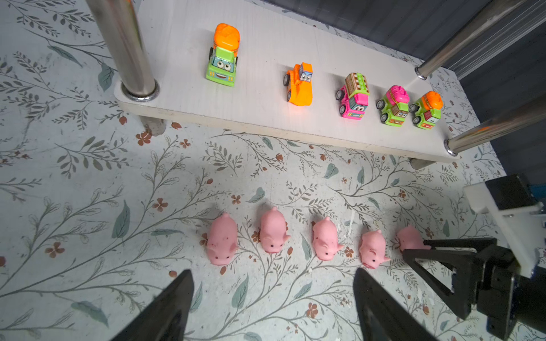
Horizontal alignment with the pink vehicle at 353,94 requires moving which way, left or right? Right, judging by the image.
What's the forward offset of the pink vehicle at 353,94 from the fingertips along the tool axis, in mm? It's 200 mm.
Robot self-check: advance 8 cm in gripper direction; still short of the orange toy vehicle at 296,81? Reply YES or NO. YES
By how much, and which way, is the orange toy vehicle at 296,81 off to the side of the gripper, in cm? Roughly 3.1 cm to the right.
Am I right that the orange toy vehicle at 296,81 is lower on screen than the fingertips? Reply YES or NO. NO.
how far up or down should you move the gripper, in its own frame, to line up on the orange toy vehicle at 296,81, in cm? The gripper should go 7.5 cm up.
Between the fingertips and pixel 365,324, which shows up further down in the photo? In the photo, pixel 365,324 appears further down.
